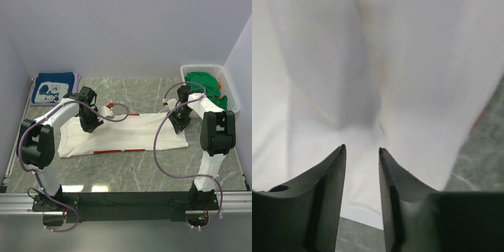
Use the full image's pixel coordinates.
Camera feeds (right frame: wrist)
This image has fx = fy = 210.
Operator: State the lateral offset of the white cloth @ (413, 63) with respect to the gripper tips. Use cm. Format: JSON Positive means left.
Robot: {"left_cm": -4.2}
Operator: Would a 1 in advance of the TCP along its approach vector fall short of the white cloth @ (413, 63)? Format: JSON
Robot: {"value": true}
